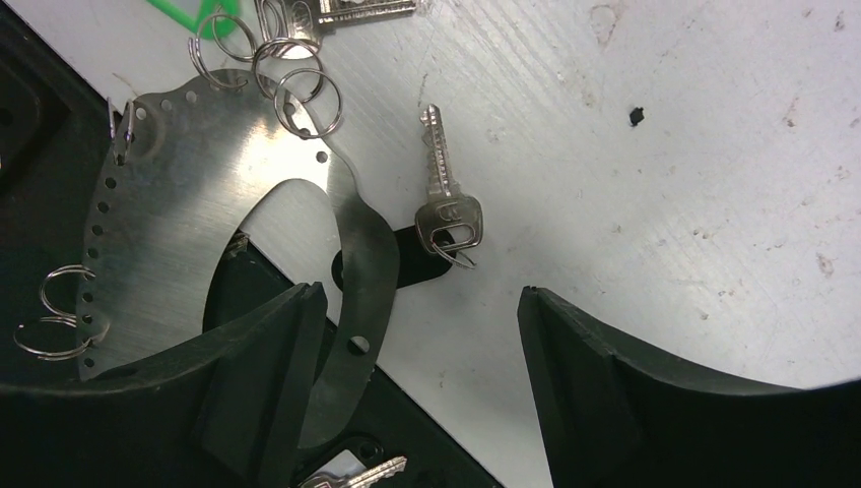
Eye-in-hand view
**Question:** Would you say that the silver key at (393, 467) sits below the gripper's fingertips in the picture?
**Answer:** Yes.

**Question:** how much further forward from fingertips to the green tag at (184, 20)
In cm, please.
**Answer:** Along the tool axis, the green tag at (184, 20) sits beyond the tool tip by 7.2 centimeters.

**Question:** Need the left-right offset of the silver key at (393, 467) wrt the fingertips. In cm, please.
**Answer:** Laterally, the silver key at (393, 467) lies away from the gripper tips by 1.2 centimeters to the left.

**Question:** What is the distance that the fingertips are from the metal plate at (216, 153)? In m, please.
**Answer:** The gap from the gripper tips to the metal plate at (216, 153) is around 0.091 meters.

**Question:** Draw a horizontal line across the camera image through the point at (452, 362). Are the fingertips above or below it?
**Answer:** The fingertips appear above the point at (452, 362) in the camera image.

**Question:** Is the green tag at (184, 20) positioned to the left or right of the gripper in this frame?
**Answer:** For alignment with the green tag at (184, 20), the direction of travel is left.

